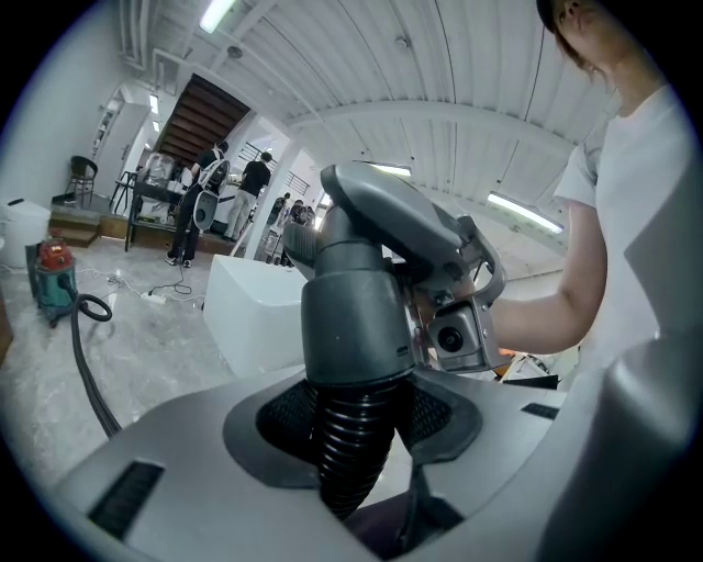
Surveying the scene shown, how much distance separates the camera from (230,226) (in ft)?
8.616

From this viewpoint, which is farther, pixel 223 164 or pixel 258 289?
pixel 223 164

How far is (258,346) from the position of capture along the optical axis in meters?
0.877

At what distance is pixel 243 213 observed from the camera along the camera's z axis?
265.7cm

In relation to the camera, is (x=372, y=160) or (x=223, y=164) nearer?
(x=223, y=164)

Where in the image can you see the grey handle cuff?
(358,307)

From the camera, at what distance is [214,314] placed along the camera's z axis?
103.3cm

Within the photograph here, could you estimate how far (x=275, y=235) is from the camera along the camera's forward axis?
345.4 cm

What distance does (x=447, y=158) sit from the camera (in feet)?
6.290

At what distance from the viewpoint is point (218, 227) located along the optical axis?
259.5 centimetres

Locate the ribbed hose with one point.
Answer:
(348,445)

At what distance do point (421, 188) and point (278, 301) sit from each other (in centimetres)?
349.4

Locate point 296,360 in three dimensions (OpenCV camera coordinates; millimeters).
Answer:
(-445, 630, 1254)

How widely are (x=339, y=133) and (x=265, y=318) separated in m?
3.297

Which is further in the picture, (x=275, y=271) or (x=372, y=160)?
(x=372, y=160)

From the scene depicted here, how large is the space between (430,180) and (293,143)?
2.742 metres

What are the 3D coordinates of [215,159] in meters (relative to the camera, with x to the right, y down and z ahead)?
(-1.529, -1.412, 1.311)

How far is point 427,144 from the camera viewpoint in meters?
1.841

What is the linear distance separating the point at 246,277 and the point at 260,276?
13.5 centimetres
